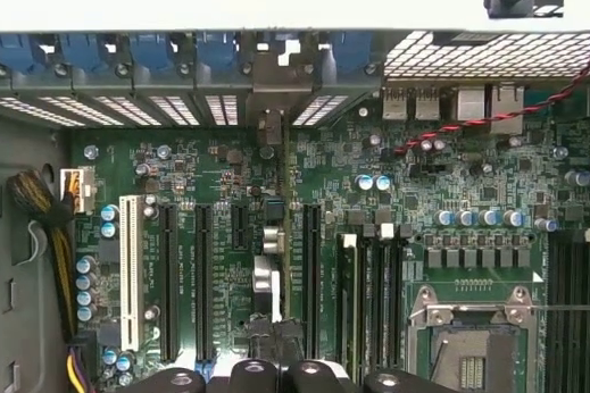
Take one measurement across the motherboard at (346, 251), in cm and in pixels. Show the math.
True size ≈ 28.2 cm
Endpoints: (75, 232), (560, 267)
Size in the image = √((560 - 75)² + (267 - 232)²) = 486 px
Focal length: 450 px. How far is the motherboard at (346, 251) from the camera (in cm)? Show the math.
Distance from the camera = focal length × true size / size in the image = 450 × 28.2 / 486 = 26.1 cm
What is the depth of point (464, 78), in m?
0.220
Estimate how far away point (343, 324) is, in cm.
25.7
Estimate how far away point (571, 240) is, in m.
0.250
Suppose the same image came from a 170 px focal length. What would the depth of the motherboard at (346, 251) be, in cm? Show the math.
Distance from the camera = focal length × true size / size in the image = 170 × 28.2 / 486 = 9.9 cm
